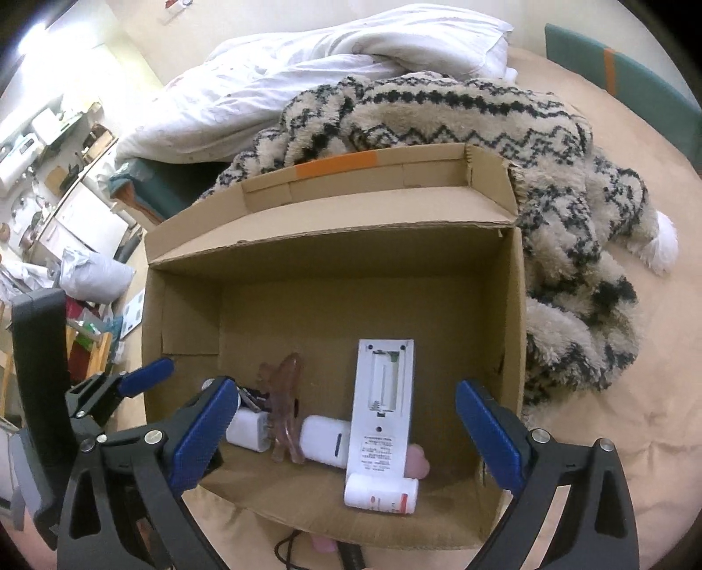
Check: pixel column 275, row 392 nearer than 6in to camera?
No
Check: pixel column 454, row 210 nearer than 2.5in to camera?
No
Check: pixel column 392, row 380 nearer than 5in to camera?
No
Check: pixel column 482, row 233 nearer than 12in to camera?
Yes
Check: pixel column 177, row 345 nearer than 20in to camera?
Yes
